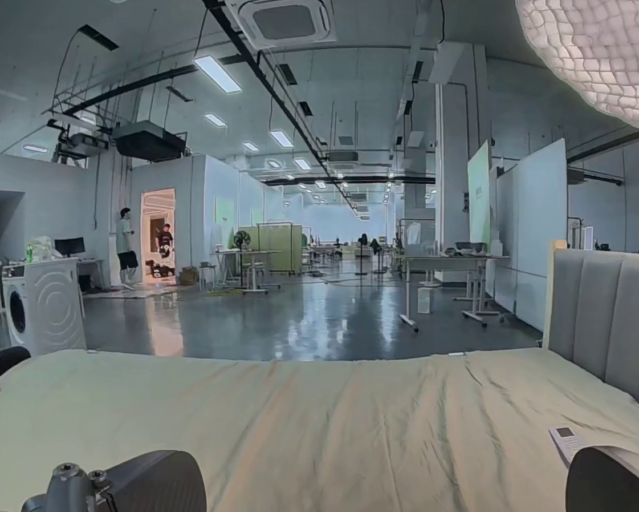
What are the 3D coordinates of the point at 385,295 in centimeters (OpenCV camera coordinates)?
(103.2, 62.3, 498.0)

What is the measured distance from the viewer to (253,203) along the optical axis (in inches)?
298.46

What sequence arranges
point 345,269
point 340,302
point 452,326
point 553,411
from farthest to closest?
point 345,269 > point 340,302 > point 452,326 > point 553,411

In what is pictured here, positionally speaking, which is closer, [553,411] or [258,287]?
[553,411]

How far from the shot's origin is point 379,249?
6.79 m

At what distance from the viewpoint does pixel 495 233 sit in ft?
11.22

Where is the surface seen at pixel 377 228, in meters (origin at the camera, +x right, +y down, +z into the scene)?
(1.250, -0.613, 7.052)

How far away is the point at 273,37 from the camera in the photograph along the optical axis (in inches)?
128.17

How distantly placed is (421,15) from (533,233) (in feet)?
11.31

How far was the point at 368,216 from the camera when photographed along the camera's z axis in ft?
23.30

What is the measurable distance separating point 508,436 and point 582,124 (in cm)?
868.9

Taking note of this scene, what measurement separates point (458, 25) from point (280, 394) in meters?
6.33

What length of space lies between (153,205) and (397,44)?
628.7 cm

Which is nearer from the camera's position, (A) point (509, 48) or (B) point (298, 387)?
(B) point (298, 387)

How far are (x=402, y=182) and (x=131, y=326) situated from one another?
19.363ft

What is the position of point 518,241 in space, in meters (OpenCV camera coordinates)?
(2.136, -0.206, 3.064)

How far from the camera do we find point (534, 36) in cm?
79.9

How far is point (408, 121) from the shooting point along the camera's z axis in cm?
695.8

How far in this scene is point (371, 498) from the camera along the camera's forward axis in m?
0.38

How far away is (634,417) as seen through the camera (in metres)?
0.38

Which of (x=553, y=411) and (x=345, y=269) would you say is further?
(x=345, y=269)

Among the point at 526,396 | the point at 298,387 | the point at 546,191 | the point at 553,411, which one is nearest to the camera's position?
the point at 553,411

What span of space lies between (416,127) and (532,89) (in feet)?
9.37
